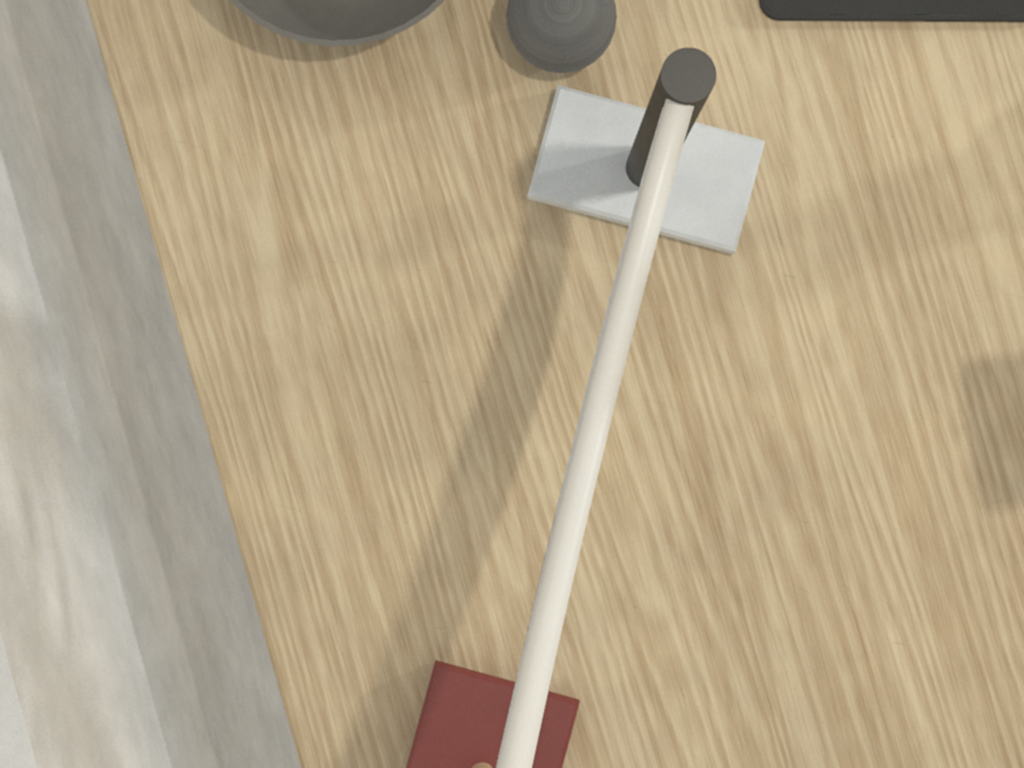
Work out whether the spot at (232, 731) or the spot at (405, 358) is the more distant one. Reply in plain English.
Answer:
Of the spot at (232, 731) and the spot at (405, 358), the camera is farther from the spot at (232, 731).
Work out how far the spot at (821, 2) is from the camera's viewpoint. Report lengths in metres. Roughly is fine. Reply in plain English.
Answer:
The distance between the lens and the spot at (821, 2) is 0.92 m.
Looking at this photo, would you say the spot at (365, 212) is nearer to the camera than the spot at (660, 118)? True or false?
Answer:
false
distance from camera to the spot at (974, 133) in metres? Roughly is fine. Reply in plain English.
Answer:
The picture puts the spot at (974, 133) at a depth of 0.93 m.
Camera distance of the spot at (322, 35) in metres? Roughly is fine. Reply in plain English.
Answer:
The depth of the spot at (322, 35) is 0.89 m.
